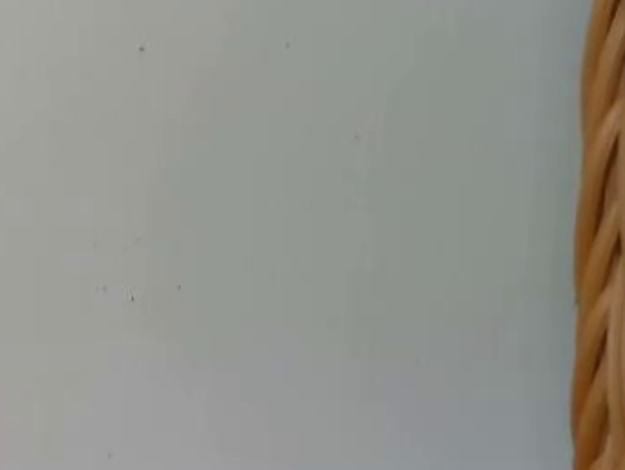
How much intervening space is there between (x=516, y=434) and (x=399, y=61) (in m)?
0.112

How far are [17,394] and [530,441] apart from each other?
14.7cm

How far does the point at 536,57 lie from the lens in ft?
1.098

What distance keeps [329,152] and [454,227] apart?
4.4 cm

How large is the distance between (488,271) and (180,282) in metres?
0.093

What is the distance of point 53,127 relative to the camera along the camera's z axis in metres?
0.270

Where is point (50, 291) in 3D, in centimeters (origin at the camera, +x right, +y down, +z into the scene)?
(-6.1, 1.3, 26.6)

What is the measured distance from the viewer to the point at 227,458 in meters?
0.281

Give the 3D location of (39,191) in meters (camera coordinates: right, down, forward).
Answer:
(-0.064, -0.010, 0.267)

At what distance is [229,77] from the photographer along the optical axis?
0.289 metres

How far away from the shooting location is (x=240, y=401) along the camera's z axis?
0.284 m

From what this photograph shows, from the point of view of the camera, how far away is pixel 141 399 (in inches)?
10.75

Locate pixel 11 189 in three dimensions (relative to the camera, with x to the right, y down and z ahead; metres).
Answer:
(-0.069, -0.011, 0.264)

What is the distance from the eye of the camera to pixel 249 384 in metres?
0.285

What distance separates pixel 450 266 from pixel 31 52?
126mm

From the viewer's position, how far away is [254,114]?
0.292 meters

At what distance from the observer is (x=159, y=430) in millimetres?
274

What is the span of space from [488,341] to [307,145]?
78mm
